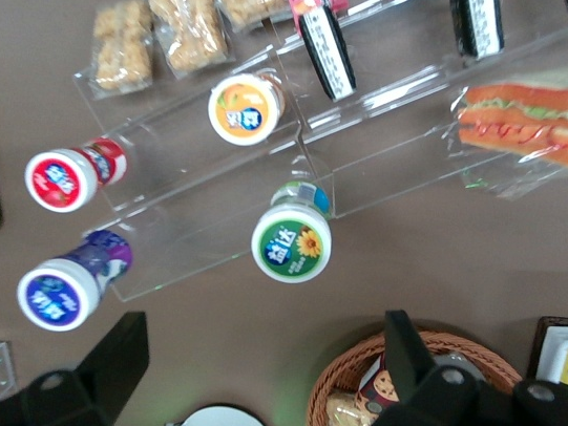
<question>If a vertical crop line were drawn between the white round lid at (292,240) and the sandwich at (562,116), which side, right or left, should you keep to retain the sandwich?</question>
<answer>right</answer>
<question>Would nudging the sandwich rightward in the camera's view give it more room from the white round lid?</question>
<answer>yes</answer>
